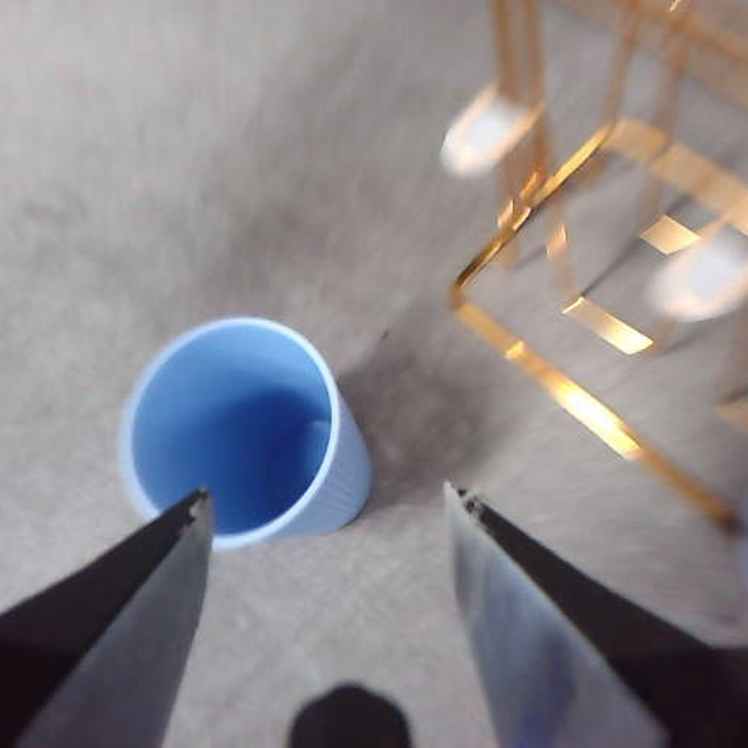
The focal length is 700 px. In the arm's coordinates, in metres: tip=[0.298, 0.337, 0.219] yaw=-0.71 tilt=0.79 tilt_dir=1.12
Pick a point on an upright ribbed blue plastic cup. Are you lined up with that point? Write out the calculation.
Upright ribbed blue plastic cup: pixel (243, 429)
Going straight down, the gripper lands at: (445, 592)
Offset right in the picture ≈ -0.083 m
Offset up in the picture ≈ 0.069 m
Picture right, in the arm's axes = (cos(yaw), sin(yaw)) = (cos(-0.71), sin(-0.71)) = (0.758, -0.652)
Picture up, in the arm's axes = (-sin(yaw), cos(yaw)) = (0.652, 0.758)
Move = offset right * picture right + offset up * picture up = -0.083 * (0.758, -0.652) + 0.069 * (0.652, 0.758) = (-0.018, 0.106) m
Target = tip + move = (0.298, 0.337) + (-0.018, 0.106) = (0.280, 0.443) m
Length of the move = sqrt((-0.018)^2 + 0.106^2) = 0.108 m
Lined up (within 0.02 m)? 0.108 >= 0.02, so no
